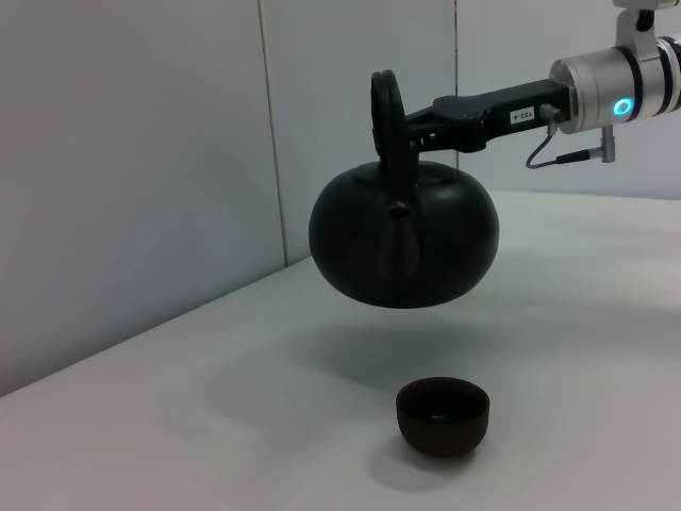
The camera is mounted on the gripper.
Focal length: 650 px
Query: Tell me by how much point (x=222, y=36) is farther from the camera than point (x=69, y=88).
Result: 106 millimeters
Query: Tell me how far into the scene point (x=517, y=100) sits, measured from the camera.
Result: 451 millimeters
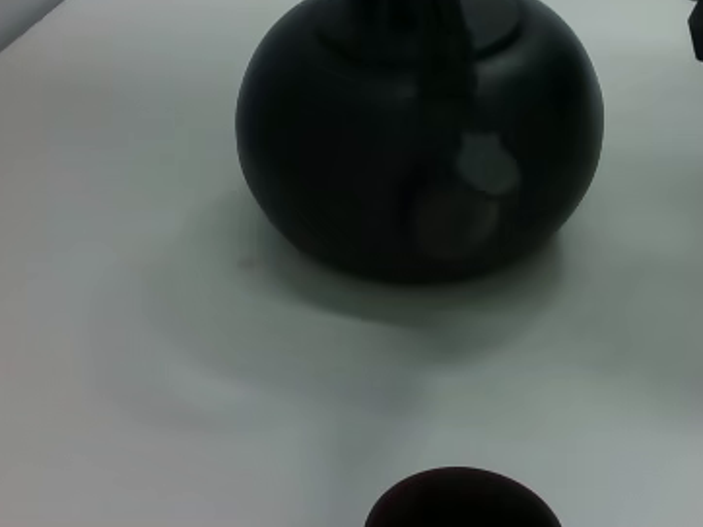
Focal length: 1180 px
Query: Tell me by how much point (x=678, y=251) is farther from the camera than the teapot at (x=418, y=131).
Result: 77 millimeters
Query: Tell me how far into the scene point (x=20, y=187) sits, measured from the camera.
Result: 492 millimeters
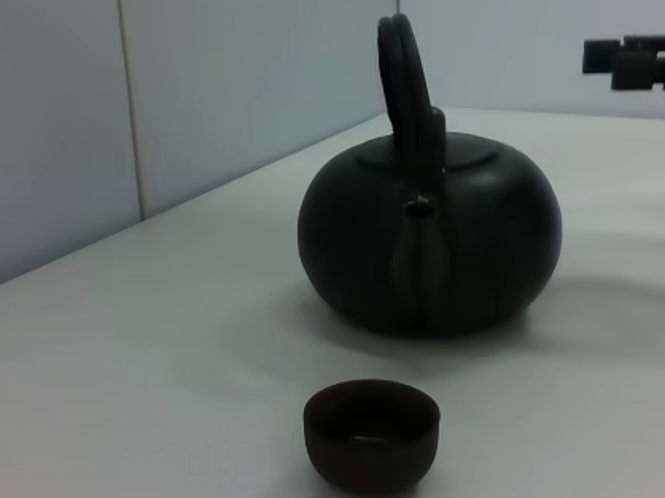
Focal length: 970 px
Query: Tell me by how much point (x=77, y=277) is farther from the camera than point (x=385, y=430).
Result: 203 millimeters
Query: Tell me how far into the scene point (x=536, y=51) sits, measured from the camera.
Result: 933 millimeters
